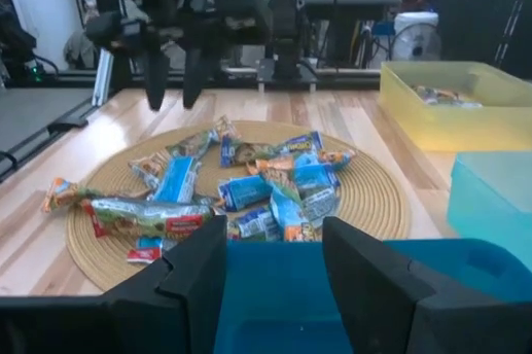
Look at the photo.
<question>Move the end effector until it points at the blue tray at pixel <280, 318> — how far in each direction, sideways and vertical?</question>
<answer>right: 0.6 inches, down: 4.9 inches</answer>
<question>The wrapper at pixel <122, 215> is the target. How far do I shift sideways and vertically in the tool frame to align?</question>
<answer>left: 4.6 inches, down: 3.3 inches</answer>
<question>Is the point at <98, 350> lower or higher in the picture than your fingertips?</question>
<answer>lower</answer>
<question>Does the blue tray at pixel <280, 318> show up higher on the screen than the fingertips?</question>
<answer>no</answer>
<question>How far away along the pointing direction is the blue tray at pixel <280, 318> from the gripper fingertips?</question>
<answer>approx. 3.5 inches</answer>
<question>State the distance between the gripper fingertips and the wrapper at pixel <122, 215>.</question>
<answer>approx. 8.5 inches</answer>
